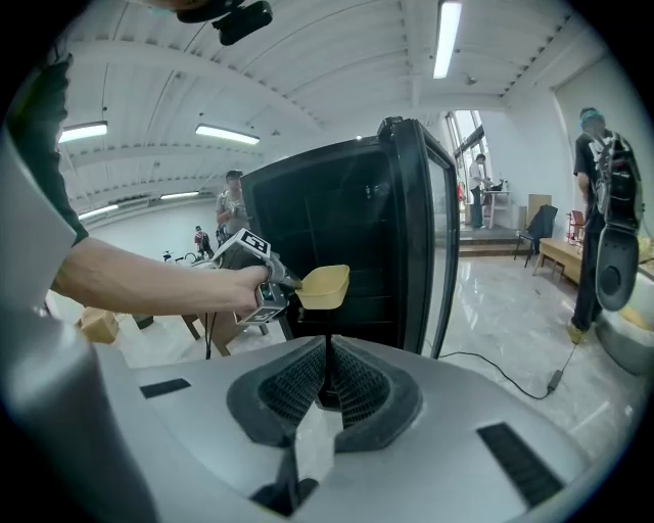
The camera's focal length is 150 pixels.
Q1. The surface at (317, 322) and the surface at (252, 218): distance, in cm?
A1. 34.5 cm

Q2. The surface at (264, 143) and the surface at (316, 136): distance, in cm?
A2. 119.1 cm

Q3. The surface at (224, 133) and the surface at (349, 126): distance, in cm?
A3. 232.5 cm

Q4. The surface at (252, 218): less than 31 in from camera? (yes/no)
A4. yes

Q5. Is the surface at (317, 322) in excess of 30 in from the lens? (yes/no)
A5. no

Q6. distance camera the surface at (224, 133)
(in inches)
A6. 66.1 in

